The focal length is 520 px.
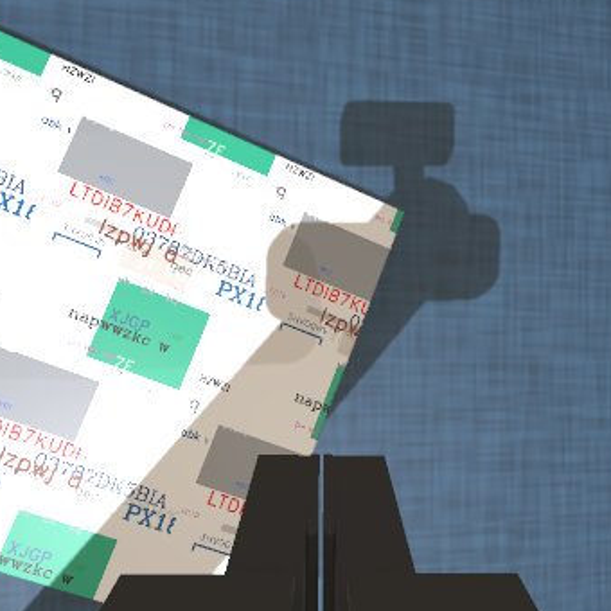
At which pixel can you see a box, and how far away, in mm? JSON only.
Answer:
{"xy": [81, 322], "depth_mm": 224}

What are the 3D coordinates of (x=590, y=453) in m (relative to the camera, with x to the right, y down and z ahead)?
(0.157, 0.082, 0.274)

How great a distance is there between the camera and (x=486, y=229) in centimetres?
27.5

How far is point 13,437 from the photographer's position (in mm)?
218

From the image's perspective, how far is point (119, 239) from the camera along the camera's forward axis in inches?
8.96

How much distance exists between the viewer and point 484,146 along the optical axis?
27.7 centimetres

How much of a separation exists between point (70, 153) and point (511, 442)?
25.4 centimetres

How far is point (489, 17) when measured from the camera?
0.28 m

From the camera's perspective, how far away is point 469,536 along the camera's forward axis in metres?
0.26

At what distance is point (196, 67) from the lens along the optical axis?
0.857 feet

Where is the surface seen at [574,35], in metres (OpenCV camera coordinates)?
(0.152, -0.152, 0.288)

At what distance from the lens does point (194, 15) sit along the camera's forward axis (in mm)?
263
